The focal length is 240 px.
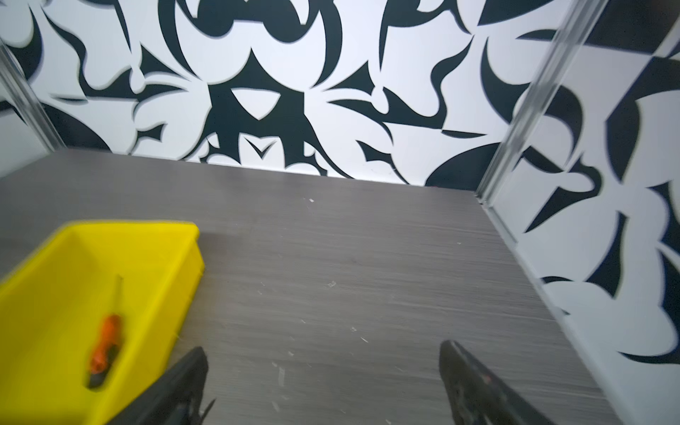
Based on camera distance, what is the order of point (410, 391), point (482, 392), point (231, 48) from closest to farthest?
point (482, 392), point (410, 391), point (231, 48)

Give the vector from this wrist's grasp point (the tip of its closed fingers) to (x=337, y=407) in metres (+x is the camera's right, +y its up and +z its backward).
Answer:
(0.006, -0.152, -0.167)

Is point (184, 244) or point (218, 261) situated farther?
point (218, 261)

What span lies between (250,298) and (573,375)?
1.430 feet

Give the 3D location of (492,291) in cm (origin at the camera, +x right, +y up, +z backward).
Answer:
(25.5, -12.2, -38.0)

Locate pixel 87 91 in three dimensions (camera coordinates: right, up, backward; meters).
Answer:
(-0.588, 0.269, -0.570)

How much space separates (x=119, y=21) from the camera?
484mm

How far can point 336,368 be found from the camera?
0.289m

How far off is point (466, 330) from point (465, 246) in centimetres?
16.4

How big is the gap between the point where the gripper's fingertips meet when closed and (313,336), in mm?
245

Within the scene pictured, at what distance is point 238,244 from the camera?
0.423 meters

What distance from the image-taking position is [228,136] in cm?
61.2

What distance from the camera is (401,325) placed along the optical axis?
1.086ft

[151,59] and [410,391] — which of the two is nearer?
[410,391]

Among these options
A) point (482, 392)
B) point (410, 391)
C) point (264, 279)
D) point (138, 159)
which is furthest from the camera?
point (138, 159)

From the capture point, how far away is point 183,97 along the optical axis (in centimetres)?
56.3

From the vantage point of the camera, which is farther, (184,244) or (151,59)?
(151,59)

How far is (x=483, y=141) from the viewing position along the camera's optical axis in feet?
1.879

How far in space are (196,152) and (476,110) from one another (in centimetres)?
70.3

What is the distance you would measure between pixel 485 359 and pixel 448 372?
295mm

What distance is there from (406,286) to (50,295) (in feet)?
1.564

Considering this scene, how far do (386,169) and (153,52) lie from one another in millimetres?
584

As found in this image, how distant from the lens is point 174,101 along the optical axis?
570 millimetres

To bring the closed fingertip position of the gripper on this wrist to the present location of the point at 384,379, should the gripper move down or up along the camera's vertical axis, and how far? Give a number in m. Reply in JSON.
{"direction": "down", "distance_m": 0.138}

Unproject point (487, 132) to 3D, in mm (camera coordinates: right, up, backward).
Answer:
(363, 171, -559)

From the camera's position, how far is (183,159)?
2.149 ft

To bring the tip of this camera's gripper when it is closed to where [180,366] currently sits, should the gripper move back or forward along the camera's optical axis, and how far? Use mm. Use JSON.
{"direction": "back", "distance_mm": 22}
